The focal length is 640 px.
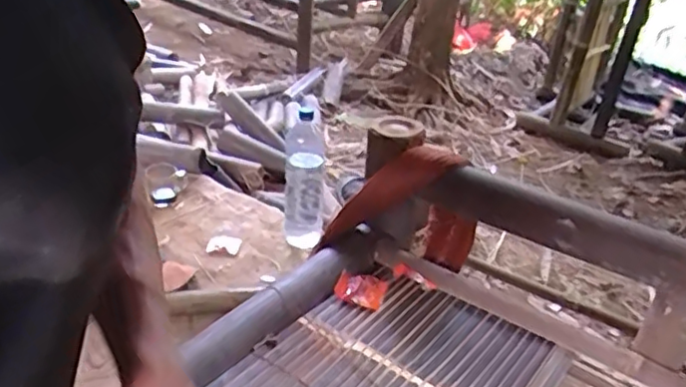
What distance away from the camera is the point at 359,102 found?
2.832 m

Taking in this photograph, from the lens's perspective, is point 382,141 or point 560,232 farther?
point 382,141

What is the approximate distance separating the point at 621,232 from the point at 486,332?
0.184 metres

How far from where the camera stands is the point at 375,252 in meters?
0.833

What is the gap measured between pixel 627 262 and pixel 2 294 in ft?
2.111

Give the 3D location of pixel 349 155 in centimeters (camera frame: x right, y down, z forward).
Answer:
(2.4, -14.4, 241.2)

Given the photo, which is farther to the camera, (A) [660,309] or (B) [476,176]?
(B) [476,176]

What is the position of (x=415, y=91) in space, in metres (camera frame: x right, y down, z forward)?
(0.299, -0.423, 2.657)

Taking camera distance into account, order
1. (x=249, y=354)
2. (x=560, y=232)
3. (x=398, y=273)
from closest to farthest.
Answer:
(x=249, y=354)
(x=560, y=232)
(x=398, y=273)

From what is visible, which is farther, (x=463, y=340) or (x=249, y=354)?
(x=463, y=340)

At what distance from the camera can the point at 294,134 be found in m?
1.332

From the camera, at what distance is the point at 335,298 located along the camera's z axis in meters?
0.751

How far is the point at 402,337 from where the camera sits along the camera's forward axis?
2.351ft

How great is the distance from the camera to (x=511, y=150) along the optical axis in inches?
101.66

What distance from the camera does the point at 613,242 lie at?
0.689 m

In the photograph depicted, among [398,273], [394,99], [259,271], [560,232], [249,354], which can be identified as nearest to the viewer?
[249,354]

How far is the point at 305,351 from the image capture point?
664 millimetres

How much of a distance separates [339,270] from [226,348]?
18.7cm

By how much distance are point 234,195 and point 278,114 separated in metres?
1.089

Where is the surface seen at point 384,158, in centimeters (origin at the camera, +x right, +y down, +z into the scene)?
(5.3, -4.5, 81.9)

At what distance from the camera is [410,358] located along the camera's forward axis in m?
0.684

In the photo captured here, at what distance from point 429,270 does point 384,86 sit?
80.94 inches
